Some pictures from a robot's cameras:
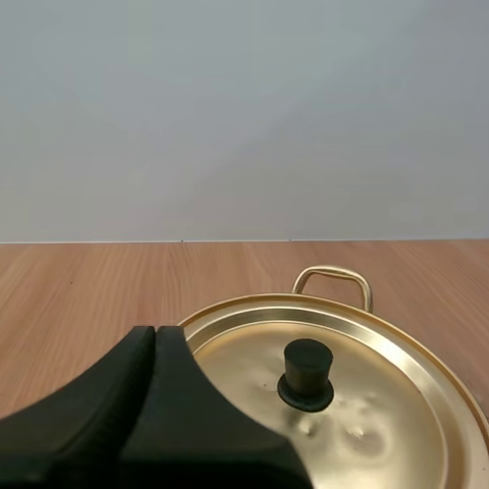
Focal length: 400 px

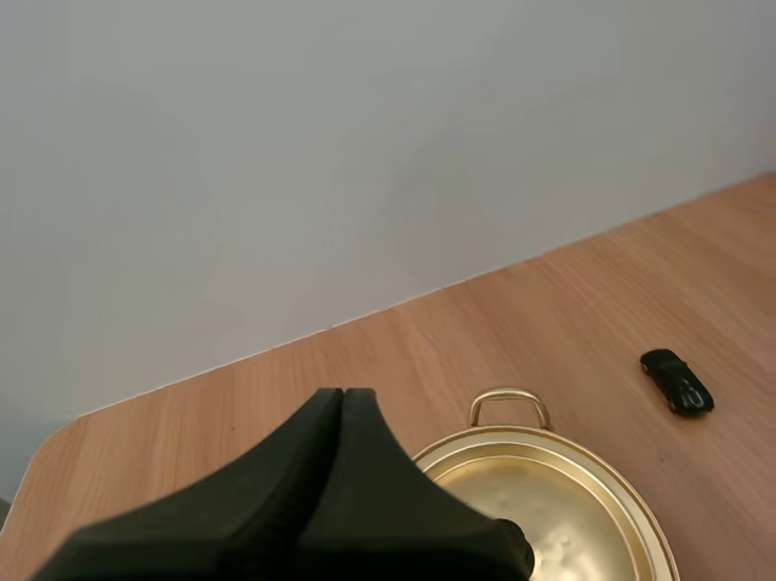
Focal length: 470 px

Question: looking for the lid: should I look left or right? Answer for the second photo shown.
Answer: right

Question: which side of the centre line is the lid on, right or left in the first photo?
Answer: right

